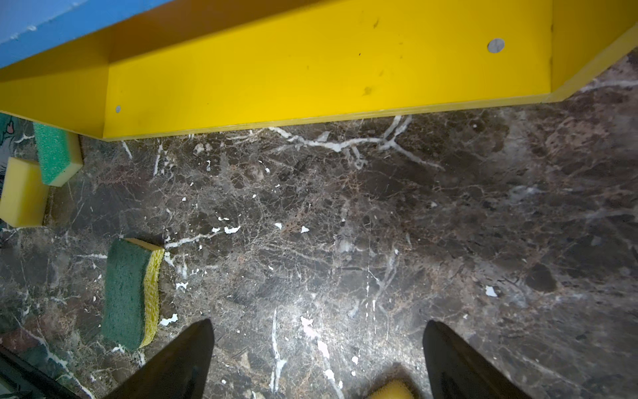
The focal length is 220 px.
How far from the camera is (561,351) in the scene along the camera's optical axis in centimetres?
14.4

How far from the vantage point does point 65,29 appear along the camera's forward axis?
116 mm

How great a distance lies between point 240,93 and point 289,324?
8.77 inches

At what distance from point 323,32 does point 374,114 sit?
87 mm

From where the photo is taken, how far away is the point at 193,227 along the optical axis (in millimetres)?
262

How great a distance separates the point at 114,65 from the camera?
315mm

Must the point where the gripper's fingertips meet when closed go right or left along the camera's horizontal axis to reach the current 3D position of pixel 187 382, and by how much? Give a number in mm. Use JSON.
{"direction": "left", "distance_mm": 44}

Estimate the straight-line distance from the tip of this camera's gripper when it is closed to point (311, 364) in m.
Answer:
0.135

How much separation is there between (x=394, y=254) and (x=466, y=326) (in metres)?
0.067

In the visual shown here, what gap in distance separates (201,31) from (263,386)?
0.365 meters

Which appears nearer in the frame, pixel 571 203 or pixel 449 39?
pixel 571 203

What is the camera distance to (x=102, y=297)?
31.5cm

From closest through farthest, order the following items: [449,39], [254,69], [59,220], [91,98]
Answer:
[449,39] < [254,69] < [91,98] < [59,220]

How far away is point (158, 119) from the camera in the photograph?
0.279 metres

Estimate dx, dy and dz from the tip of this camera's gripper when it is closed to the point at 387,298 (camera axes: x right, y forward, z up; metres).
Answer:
(0.059, 0.088, -0.020)

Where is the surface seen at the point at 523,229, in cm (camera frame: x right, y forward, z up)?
(14.4, 15.5, -1.5)

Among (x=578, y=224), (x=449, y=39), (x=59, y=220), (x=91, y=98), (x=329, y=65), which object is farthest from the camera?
(x=59, y=220)

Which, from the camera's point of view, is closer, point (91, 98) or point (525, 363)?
point (525, 363)

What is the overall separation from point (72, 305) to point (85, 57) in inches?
13.18

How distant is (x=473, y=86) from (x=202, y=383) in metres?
0.226

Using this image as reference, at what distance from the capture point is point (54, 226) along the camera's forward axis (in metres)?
0.371

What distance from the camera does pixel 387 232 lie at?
0.186 m

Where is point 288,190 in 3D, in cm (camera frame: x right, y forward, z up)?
(-2.8, 22.1, 1.4)

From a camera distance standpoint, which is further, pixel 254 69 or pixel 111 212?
pixel 111 212

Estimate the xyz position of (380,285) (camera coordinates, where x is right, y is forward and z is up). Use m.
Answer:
(0.053, 0.185, -0.061)

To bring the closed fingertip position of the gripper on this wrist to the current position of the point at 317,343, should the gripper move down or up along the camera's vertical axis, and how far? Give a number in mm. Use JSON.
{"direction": "down", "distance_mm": 65}

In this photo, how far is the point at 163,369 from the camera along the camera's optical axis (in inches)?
2.59
